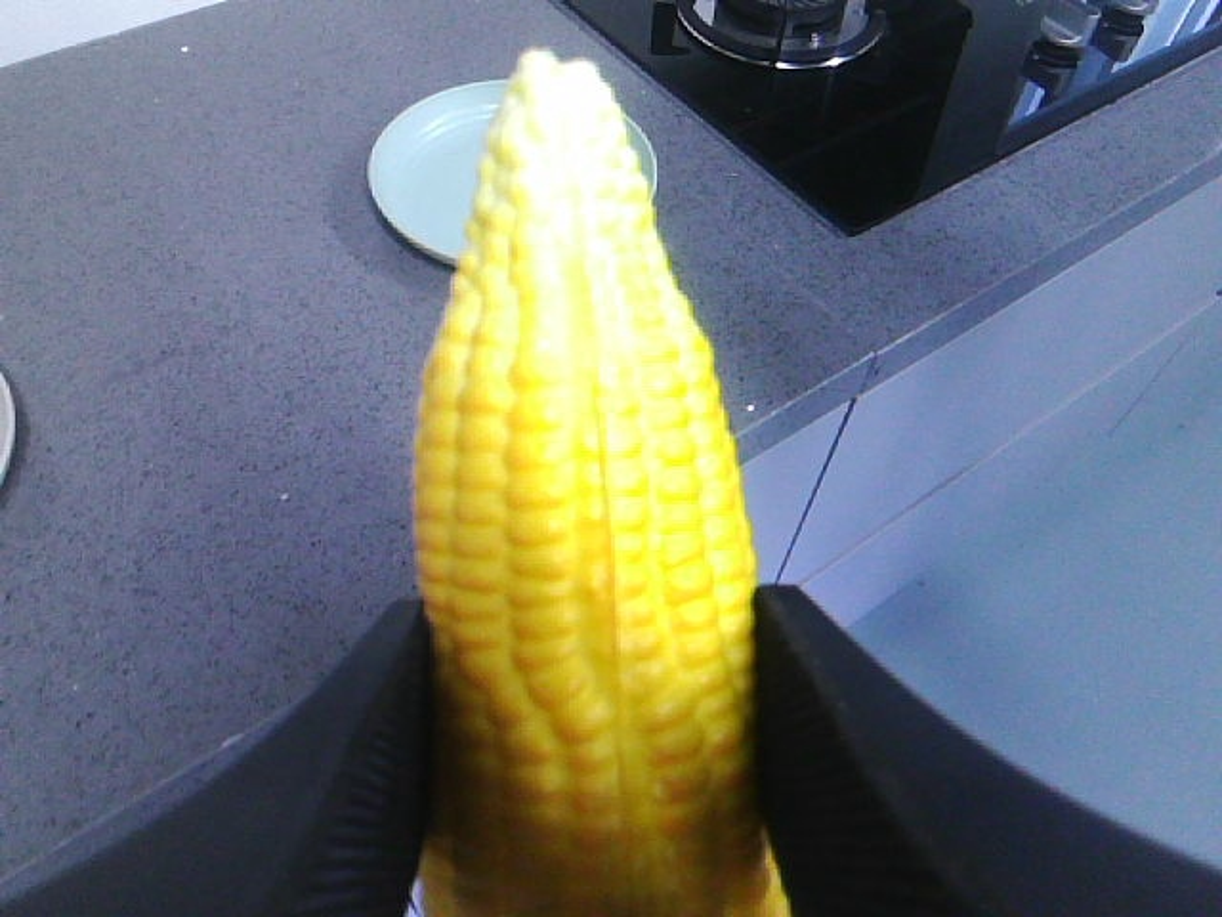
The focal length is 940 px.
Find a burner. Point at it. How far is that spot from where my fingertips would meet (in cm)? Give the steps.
Where the fingertips would meet: at (593, 654), depth ~ 12.0 cm
Burner: at (770, 33), depth ~ 80.1 cm
Forward = object depth - fingertip depth = 80.1 - 12.0 = 68.1 cm
Right of the fingertips ~ 15.0 cm
Down from the fingertips ~ -35.5 cm
Total distance = sqrt(forward**2 + right**2 + down**2) = sqrt(68.1**2 + 15.0**2 + (-35.5)**2) = 78.2 cm
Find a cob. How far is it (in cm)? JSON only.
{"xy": [587, 558], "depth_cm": 9.7}
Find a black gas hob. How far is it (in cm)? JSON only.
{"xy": [871, 104], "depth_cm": 77.5}
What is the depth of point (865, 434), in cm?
73.0
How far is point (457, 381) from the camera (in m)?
0.103
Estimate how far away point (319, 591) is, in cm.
49.4
